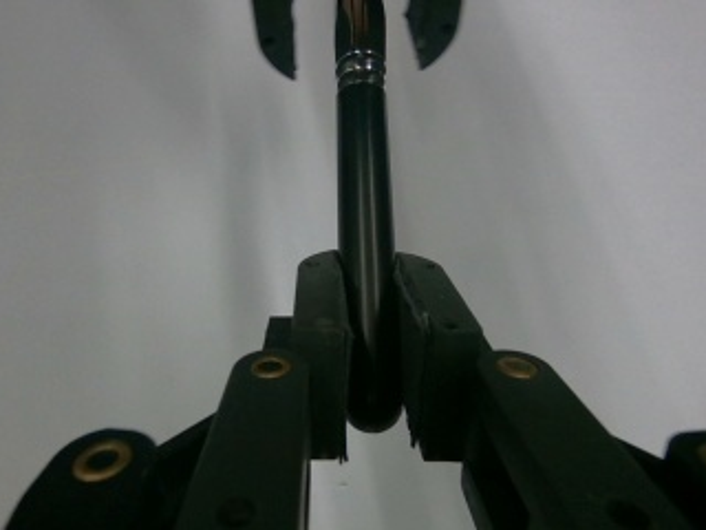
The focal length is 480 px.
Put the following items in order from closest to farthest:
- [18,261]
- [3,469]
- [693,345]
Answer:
1. [3,469]
2. [18,261]
3. [693,345]

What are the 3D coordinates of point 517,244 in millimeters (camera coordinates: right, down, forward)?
(60, -8, 181)

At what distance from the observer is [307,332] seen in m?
0.07

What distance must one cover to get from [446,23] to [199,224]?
4.04 inches

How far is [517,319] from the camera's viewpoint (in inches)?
6.73

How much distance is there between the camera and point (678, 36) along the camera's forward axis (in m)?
0.23

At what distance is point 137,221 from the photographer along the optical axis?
0.17 metres

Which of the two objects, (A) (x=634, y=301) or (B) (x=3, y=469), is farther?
(A) (x=634, y=301)

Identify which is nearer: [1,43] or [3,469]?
[3,469]

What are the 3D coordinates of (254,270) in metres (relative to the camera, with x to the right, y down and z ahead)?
(-0.034, 0.002, 0.165)

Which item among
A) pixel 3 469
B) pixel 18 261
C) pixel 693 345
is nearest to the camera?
pixel 3 469

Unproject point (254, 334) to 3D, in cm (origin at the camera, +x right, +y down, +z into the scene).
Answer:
(-3.3, 2.3, 15.7)

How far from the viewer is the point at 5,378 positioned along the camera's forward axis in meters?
0.14

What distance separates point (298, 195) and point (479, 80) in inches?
3.74

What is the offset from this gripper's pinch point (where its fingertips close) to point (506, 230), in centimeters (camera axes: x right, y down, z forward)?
(5.5, -1.9, 7.0)

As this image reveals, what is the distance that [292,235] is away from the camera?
0.561 feet

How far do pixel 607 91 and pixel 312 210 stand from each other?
0.14m

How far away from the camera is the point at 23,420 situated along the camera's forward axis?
0.456ft

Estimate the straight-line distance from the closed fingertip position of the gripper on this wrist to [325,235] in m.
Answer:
0.06

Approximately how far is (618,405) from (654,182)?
0.304 ft

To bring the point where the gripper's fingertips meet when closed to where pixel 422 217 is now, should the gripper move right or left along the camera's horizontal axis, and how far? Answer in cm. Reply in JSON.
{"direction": "right", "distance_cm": 2.3}

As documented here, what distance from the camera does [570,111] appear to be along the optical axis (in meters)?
0.21

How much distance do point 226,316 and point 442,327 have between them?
10.0 centimetres

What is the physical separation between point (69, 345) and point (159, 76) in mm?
110

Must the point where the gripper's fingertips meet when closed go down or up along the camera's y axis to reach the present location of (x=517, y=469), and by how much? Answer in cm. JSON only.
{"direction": "down", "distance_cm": 1.8}

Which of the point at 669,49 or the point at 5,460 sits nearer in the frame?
the point at 5,460

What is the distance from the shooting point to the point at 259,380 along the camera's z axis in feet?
0.22
